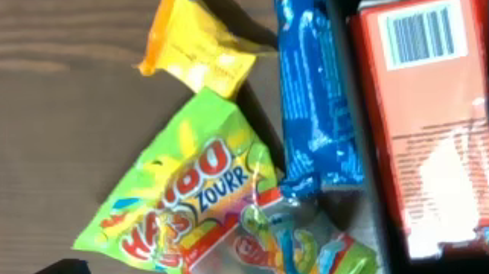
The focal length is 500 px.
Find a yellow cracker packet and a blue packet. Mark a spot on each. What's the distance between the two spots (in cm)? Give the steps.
Yellow cracker packet: pixel (197, 50), depth: about 28.4 cm
Blue packet: pixel (319, 128), depth: about 27.6 cm
Difference across the image: about 8.3 cm
Depth difference = 28.4 - 27.6 = 0.8 cm
Distance = sqrt(difference across the image^2 + depth difference^2) = sqrt(8.3^2 + 0.8^2) = 8.3 cm
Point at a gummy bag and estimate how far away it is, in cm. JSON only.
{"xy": [203, 171], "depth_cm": 30.2}
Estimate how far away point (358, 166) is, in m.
0.286
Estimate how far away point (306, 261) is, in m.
0.293
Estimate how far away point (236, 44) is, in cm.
29.1
